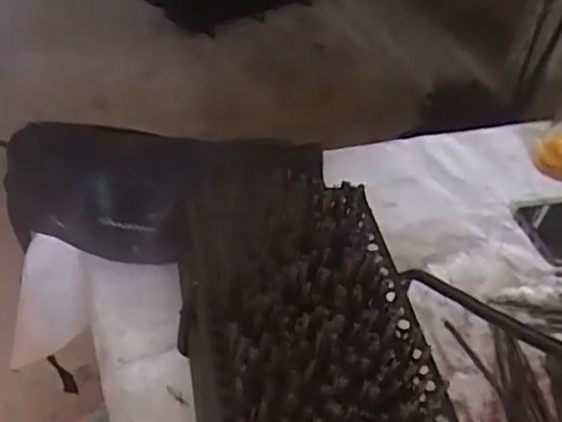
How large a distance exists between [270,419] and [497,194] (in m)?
0.451

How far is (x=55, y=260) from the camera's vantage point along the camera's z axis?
0.645 metres

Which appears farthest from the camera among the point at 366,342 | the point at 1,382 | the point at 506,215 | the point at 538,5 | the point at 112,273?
the point at 538,5

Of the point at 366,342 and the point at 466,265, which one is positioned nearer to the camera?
the point at 366,342

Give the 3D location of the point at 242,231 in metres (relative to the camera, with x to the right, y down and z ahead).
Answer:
(-0.025, 0.014, 0.425)

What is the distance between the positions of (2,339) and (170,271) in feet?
2.448

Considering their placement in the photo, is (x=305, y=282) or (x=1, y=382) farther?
(x=1, y=382)

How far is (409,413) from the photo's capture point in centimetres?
33.4

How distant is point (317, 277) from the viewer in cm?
39.9

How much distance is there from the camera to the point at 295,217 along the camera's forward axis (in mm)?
432

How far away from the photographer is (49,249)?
0.638 meters

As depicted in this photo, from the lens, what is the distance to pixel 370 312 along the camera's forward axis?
38.7 cm

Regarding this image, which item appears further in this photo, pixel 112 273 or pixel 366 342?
pixel 112 273

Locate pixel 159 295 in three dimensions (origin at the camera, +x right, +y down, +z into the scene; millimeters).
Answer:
(-97, 67, 502)

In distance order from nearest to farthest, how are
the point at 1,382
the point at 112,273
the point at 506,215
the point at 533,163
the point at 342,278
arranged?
the point at 342,278, the point at 112,273, the point at 506,215, the point at 533,163, the point at 1,382

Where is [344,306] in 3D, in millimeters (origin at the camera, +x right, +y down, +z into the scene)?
(38, 57, 386)

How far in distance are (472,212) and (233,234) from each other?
31.4 cm

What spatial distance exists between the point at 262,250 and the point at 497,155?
0.448m

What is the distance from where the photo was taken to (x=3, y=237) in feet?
3.912

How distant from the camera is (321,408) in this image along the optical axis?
1.074ft

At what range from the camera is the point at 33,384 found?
111.0 cm

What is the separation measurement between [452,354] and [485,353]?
0.030 metres

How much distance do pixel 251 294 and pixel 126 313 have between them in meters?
0.151
